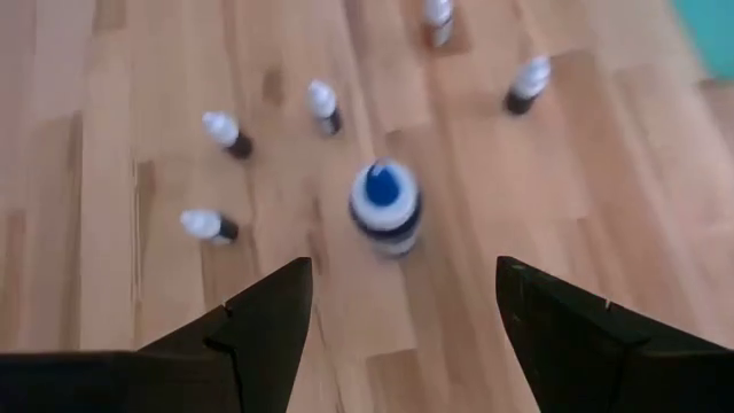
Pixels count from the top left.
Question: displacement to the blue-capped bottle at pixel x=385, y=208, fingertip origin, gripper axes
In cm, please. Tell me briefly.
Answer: 1 centimetre to the left, 0 centimetres up and 5 centimetres forward in the hand's frame.

